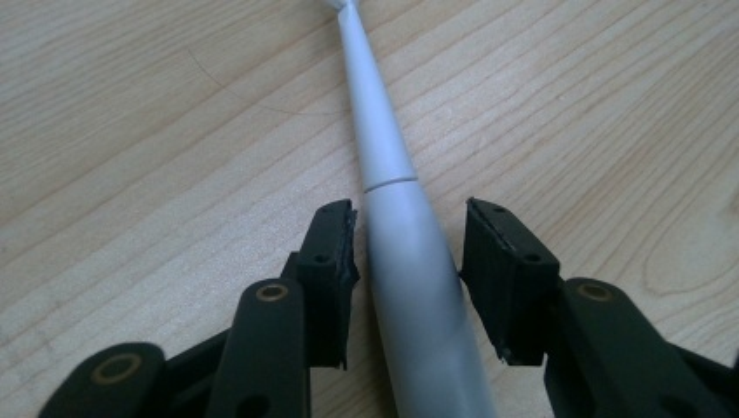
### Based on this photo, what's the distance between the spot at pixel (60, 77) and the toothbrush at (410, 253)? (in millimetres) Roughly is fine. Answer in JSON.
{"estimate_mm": 124}

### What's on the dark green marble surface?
The surface is light wood-grain, not green marble; a pale tapered object lies on it.

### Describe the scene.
A pale, smooth, tapered object that looks like an electric toothbrush lies on a light wood-grain surface. Two black gripper jaws reach in from the bottom, one on either side of it. A thin, hair-like strand also lies on the surface.

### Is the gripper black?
Yes, it's black.

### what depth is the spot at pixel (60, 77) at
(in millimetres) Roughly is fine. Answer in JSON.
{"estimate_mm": 119}

